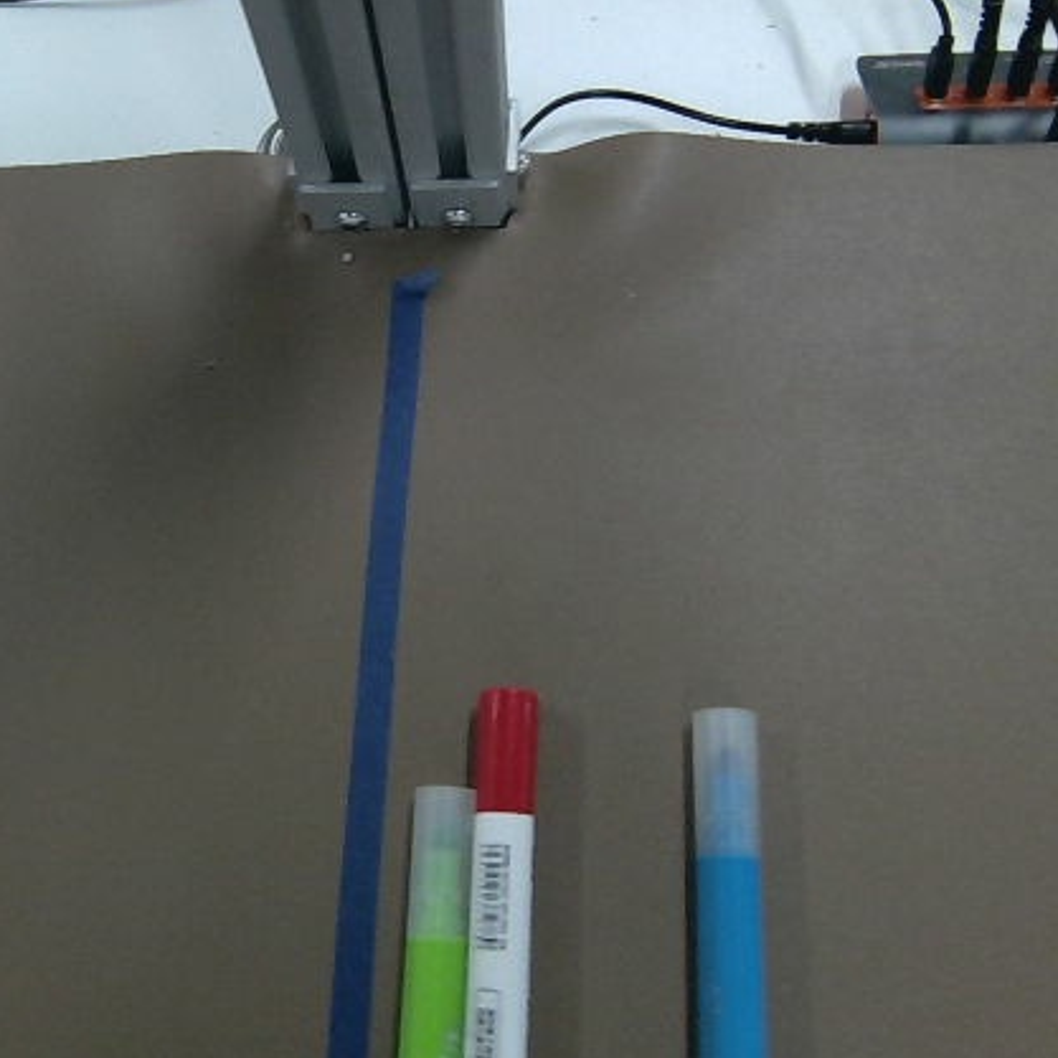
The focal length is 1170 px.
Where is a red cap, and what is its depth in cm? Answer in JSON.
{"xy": [508, 711], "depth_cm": 30.1}
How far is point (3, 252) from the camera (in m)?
0.387
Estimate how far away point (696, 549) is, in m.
0.323
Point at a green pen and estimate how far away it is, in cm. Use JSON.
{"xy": [442, 820], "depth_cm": 29.6}
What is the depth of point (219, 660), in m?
0.327
